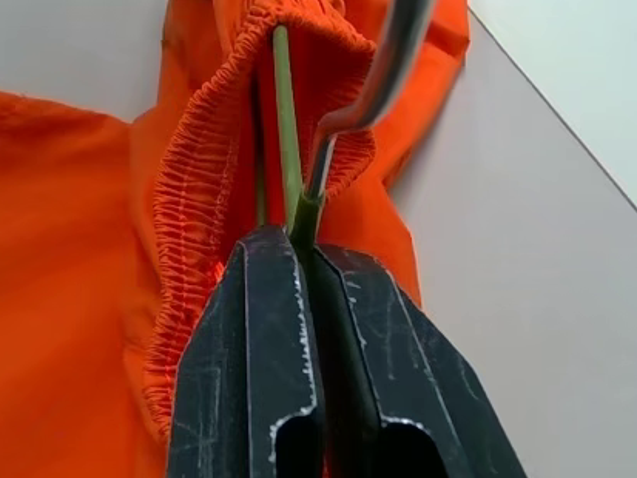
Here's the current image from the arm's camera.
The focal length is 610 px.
Q: gathered waistband visible? (yes/no)
A: yes
